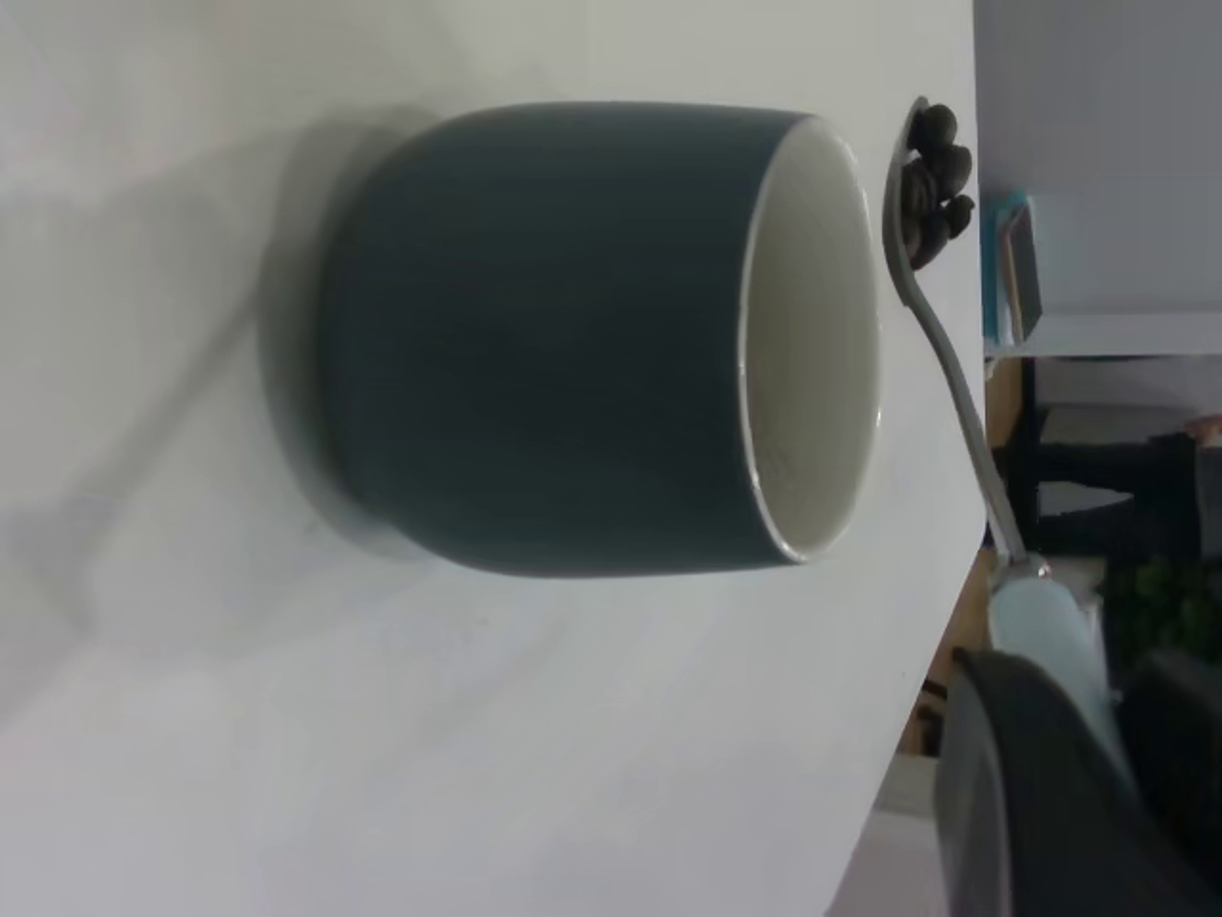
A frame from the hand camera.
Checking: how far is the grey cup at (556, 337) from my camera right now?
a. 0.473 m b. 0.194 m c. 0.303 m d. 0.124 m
b.
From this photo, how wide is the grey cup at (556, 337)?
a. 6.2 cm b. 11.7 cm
b.
